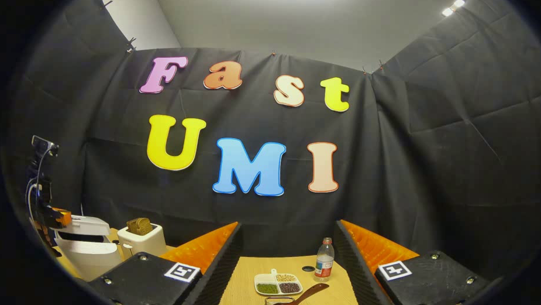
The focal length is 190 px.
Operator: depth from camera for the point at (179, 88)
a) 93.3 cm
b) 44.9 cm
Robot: a
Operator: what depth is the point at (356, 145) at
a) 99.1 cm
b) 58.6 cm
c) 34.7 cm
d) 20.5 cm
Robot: a
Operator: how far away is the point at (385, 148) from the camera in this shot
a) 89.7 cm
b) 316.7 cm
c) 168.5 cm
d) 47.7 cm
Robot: a
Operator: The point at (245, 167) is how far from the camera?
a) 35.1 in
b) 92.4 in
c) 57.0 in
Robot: a
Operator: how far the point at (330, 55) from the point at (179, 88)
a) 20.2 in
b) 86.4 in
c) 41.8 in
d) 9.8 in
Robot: b
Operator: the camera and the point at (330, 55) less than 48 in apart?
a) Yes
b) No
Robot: b
